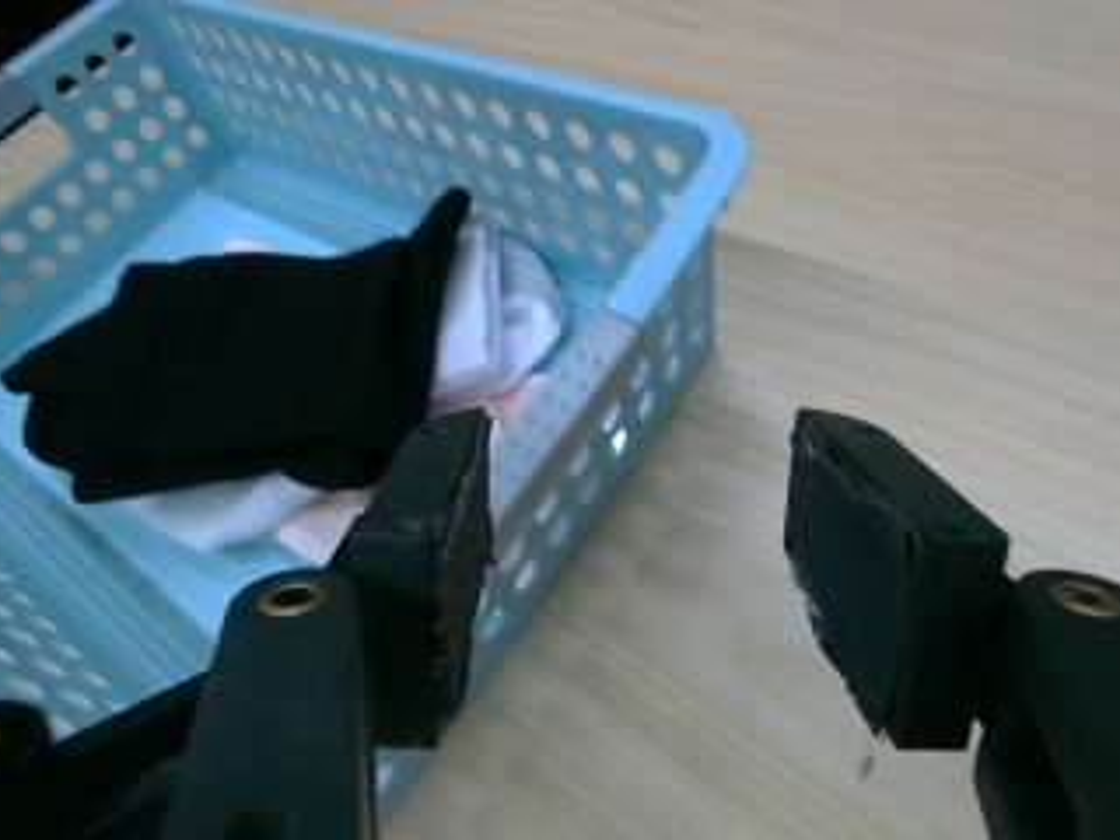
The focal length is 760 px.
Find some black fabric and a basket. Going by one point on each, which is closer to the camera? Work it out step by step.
Black fabric: pixel (246, 372), depth ≈ 23.9 cm
Basket: pixel (267, 127), depth ≈ 33.2 cm
Depths: 23.9 < 33.2
Answer: black fabric
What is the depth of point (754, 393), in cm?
24.2
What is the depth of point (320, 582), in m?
0.071
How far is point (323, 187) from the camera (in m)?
0.337
